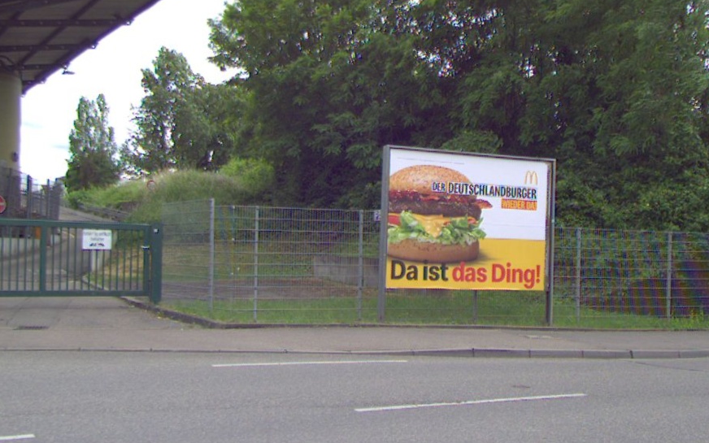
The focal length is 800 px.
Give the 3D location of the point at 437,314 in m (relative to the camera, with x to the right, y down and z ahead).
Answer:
(1.64, 1.80, 15.99)

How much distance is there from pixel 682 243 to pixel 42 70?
3230cm

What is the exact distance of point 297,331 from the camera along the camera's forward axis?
1351cm

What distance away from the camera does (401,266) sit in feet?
50.5

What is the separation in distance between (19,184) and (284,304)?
20.4 m

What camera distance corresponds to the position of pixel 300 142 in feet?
98.6

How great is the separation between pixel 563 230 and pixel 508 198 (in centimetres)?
535

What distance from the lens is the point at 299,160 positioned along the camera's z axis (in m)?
30.5

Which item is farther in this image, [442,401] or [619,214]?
[619,214]

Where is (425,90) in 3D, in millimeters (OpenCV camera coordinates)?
(2175, -3852, 24815)

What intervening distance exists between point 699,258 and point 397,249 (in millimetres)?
8105

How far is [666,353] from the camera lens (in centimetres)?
1363

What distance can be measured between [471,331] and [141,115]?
194 ft

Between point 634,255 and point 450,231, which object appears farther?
point 634,255

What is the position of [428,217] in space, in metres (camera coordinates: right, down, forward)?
(1.44, -0.07, 15.65)

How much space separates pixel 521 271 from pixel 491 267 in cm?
75

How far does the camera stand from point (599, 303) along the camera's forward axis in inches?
758

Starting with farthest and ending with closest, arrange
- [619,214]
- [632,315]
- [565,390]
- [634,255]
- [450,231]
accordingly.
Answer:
[619,214], [634,255], [632,315], [450,231], [565,390]

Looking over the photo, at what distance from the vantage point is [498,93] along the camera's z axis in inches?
1023

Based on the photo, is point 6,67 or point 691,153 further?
point 6,67

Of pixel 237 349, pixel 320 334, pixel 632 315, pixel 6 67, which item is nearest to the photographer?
pixel 237 349

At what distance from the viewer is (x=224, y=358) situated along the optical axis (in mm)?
10749

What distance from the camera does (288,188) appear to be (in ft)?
99.8
